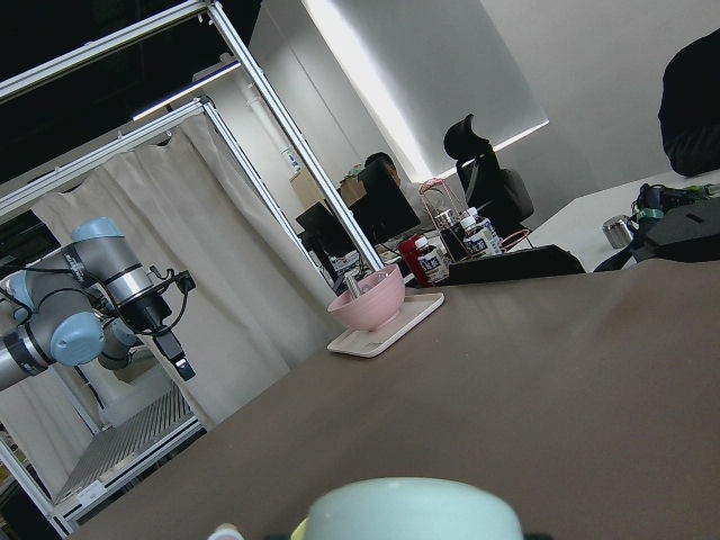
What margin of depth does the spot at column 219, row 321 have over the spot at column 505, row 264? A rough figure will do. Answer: 914 mm more distance.
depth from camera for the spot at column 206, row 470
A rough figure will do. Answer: The spot at column 206, row 470 sits about 1004 mm away.
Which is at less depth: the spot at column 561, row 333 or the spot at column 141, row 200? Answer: Closer: the spot at column 561, row 333
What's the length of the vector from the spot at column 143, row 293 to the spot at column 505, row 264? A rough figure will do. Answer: It comes to 640 mm.
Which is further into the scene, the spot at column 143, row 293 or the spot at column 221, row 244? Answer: Farther: the spot at column 221, row 244
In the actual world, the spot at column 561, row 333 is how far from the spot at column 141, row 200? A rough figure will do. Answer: Looks like 1592 mm.
